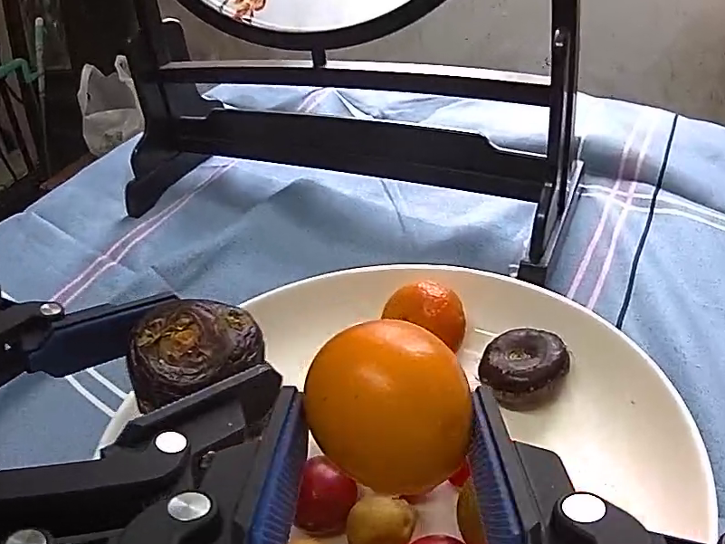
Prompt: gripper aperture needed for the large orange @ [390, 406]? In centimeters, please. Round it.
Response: 3 centimeters

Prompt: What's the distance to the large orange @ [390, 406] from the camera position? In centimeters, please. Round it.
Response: 11 centimeters

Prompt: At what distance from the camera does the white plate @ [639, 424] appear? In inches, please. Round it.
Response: 9 inches

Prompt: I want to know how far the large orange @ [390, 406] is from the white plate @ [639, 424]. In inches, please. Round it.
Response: 6 inches

